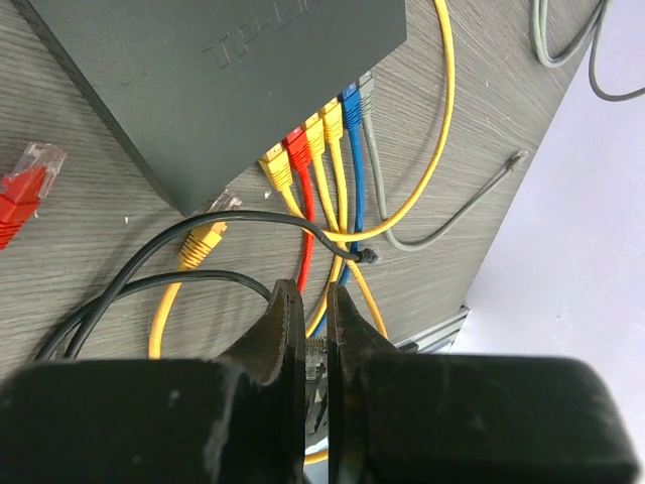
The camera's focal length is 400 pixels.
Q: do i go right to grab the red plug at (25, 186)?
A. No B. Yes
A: A
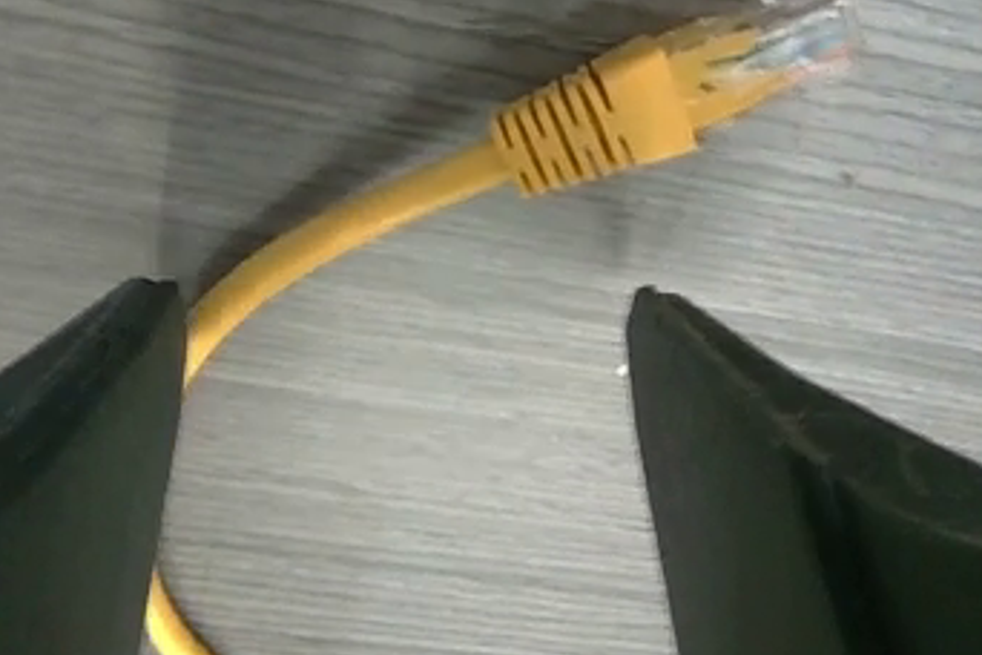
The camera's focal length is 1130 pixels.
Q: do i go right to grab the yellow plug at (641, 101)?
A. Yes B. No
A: A
